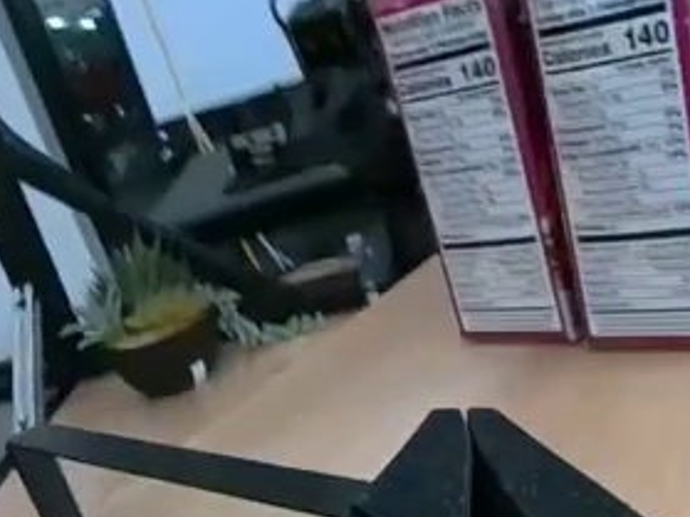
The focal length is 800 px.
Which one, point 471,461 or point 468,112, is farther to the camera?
point 468,112

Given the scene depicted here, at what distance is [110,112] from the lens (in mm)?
3422

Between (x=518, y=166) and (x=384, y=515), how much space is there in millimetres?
176

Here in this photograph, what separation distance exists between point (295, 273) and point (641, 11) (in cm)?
78.1

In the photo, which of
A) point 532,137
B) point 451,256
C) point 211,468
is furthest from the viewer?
point 451,256

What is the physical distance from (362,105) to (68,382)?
0.417 meters

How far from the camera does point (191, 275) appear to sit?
0.754 meters

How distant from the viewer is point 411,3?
23.3 centimetres

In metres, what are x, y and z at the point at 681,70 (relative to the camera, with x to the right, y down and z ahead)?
(0.083, -0.046, 0.195)

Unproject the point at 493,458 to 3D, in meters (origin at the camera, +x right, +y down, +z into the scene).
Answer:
(0.016, 0.022, 0.085)

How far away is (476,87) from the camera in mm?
232

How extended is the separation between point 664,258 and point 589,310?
0.096ft

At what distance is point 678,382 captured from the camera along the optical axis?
0.210 metres

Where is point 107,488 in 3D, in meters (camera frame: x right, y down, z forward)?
(-0.069, 0.068, 0.237)

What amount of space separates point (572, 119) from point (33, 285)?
644mm

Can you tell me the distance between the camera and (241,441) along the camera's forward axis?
24.6 centimetres

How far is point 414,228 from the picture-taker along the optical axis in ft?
2.478

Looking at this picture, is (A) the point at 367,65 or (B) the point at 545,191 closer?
(B) the point at 545,191

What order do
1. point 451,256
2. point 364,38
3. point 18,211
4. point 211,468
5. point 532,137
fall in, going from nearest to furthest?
point 211,468, point 532,137, point 451,256, point 364,38, point 18,211

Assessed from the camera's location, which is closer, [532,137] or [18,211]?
[532,137]

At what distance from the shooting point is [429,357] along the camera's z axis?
27.1 centimetres

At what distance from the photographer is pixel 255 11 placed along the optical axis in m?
3.113

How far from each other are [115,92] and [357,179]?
287.0 centimetres
